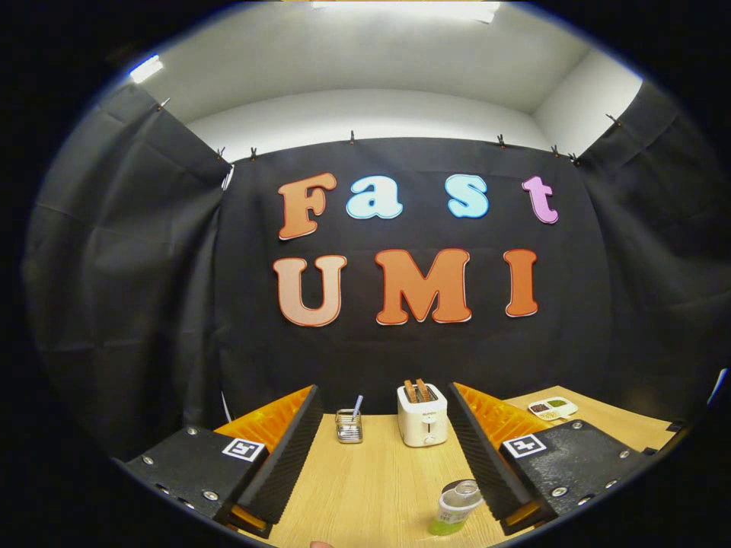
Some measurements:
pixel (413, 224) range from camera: 93.6 cm.
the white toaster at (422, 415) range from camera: 49.2 cm.
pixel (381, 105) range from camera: 127.9 cm.
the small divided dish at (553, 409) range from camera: 50.6 cm.
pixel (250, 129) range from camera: 130.8 cm.
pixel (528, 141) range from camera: 117.2 cm.
